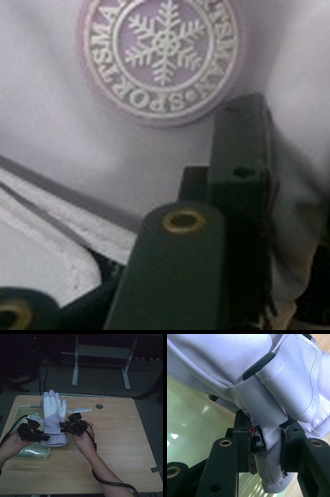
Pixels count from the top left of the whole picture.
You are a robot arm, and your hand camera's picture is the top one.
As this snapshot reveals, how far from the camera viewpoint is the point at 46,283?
0.089m

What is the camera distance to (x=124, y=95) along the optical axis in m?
0.093

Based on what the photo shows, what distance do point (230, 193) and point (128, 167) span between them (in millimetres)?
29

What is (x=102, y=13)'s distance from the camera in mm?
90

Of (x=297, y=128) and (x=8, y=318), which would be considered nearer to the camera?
(x=8, y=318)

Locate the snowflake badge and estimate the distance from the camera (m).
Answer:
(159, 46), 0.090 m

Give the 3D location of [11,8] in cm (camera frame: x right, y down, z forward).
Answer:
(-2.6, -2.7, 9.4)

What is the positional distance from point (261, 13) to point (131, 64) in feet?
0.080

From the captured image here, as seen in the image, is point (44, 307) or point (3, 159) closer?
point (44, 307)

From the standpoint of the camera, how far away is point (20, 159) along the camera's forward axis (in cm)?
9.9

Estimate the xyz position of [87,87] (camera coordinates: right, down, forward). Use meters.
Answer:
(-0.013, -0.014, 0.094)

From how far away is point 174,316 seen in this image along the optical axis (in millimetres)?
55

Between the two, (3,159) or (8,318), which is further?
(3,159)

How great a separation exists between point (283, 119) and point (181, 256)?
0.126 feet

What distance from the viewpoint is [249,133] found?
0.084 m

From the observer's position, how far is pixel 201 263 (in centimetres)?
6.3

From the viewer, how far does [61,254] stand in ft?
0.292
